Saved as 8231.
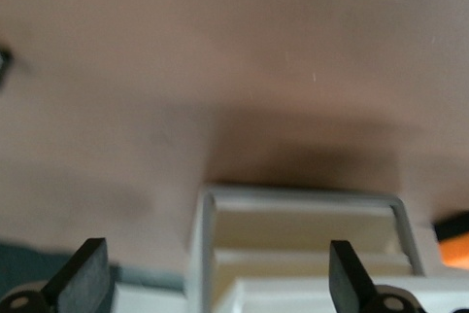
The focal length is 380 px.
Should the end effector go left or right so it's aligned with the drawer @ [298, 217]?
Right

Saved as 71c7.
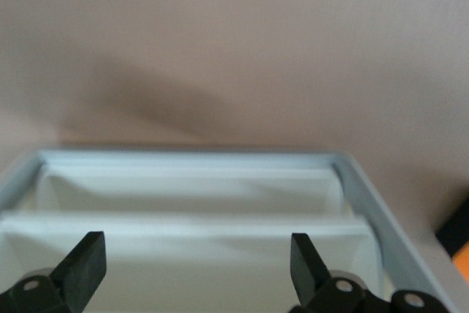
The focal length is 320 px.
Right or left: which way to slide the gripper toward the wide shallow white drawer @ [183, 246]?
Left

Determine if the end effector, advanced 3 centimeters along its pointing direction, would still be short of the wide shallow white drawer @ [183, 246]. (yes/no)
Yes

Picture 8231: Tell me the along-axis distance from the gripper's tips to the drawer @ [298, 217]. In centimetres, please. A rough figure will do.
Approx. 35 centimeters

